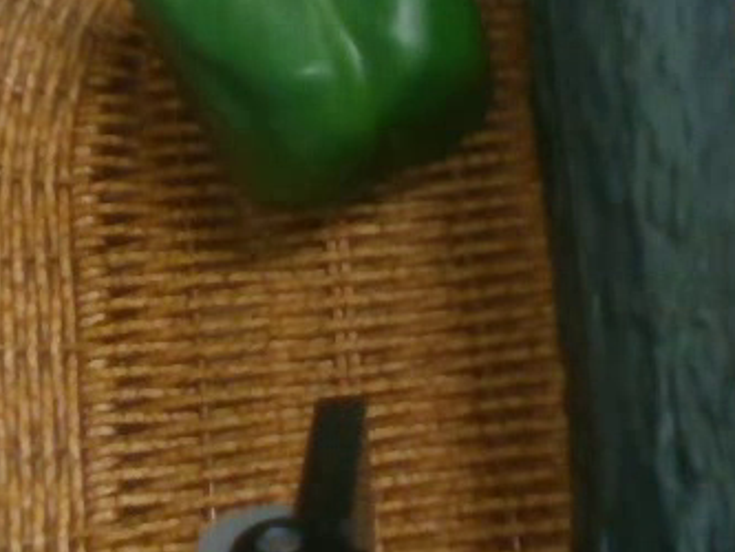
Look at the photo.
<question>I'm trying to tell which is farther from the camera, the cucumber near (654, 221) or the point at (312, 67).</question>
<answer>point at (312, 67)</answer>
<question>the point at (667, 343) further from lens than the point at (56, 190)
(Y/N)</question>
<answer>N</answer>
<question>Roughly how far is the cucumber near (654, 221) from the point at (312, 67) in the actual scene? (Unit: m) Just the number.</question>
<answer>0.076</answer>
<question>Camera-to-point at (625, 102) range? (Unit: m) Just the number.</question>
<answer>0.206</answer>
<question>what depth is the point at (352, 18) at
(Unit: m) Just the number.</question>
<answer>0.248</answer>
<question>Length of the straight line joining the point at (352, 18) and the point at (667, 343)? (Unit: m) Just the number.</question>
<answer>0.089</answer>
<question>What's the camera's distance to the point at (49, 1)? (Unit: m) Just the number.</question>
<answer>0.312</answer>
